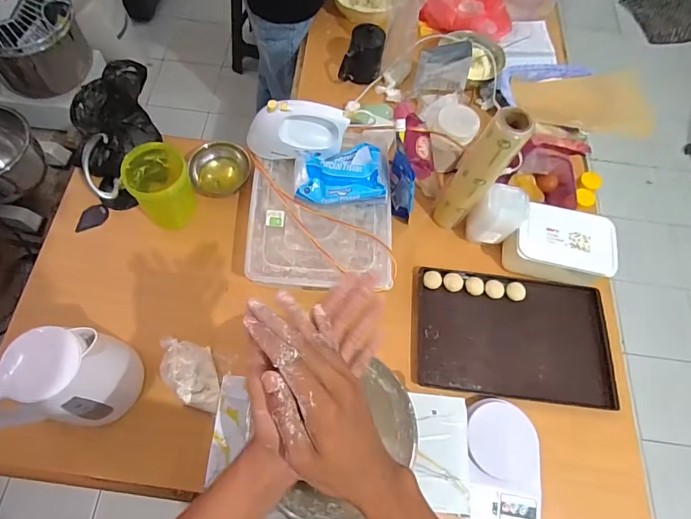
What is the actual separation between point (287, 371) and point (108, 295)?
61.3cm

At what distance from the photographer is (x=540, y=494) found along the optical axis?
2.398 ft

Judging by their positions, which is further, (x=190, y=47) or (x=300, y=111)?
(x=190, y=47)

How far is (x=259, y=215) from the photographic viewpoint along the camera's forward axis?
824 millimetres

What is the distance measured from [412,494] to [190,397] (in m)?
0.495

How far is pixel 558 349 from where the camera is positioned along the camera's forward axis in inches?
33.66

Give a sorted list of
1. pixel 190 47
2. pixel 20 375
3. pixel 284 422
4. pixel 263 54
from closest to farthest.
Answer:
pixel 284 422 < pixel 20 375 < pixel 263 54 < pixel 190 47

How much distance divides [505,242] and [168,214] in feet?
2.339

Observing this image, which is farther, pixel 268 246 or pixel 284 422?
pixel 268 246

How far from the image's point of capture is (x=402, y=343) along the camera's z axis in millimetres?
835

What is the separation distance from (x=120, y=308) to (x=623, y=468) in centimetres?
95.4

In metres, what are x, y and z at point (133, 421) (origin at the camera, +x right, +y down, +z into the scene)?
(-0.380, 0.289, 0.704)

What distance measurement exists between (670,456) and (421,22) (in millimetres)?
1831

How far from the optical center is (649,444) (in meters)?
1.764

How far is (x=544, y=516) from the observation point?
0.725m

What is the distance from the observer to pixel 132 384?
27.22 inches

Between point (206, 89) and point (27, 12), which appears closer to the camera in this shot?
point (27, 12)

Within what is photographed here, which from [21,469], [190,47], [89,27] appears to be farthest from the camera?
[190,47]

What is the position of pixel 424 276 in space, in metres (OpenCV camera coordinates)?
(0.160, 0.035, 0.876)

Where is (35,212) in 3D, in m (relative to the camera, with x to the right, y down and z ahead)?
(-1.149, -0.174, 1.424)

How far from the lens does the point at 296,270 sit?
0.790 metres

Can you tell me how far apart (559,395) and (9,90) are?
1.889 metres

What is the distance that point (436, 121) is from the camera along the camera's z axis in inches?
35.45
